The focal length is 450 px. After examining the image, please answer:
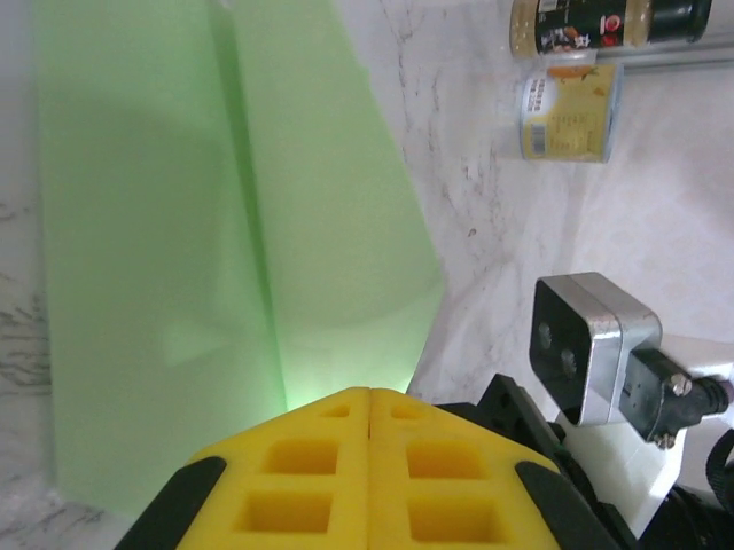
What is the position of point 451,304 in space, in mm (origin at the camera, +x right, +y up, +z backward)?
(52, -19, -273)

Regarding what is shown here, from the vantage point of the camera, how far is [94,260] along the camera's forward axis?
0.087 metres

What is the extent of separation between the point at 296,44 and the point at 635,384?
141 millimetres

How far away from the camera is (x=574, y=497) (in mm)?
56

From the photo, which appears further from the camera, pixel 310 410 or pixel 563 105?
pixel 563 105

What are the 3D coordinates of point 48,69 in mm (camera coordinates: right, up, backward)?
(-54, 35, -76)

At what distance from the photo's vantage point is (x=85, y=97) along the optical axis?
0.081 meters

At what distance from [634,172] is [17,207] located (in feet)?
2.528

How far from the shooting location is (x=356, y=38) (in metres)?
0.149

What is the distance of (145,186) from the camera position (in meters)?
0.094

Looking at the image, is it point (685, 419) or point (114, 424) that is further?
point (685, 419)

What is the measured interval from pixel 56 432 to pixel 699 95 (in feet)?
2.734

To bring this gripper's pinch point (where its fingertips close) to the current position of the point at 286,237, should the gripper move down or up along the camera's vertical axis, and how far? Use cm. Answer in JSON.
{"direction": "up", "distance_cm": 4.0}

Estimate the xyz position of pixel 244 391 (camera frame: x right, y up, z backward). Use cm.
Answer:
(-3.5, -3.4, -12.9)

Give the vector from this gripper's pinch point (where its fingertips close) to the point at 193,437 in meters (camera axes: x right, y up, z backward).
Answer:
(-0.045, -0.013, -0.020)

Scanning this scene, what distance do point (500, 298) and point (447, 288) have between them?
13.5cm

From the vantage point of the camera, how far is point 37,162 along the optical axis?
3.01 inches

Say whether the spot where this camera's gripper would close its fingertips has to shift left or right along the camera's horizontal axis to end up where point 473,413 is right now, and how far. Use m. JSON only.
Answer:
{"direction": "right", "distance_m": 0.043}

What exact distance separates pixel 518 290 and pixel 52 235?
16.38 inches

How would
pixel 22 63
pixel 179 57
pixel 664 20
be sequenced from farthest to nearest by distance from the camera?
pixel 664 20
pixel 179 57
pixel 22 63

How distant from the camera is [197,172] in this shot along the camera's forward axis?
10.4cm

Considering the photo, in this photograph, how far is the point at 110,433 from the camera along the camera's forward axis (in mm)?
95

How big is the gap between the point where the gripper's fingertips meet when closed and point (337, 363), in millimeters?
76

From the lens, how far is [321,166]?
5.65 inches

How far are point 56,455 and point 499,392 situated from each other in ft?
0.543

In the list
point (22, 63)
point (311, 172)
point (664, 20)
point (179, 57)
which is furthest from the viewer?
point (664, 20)
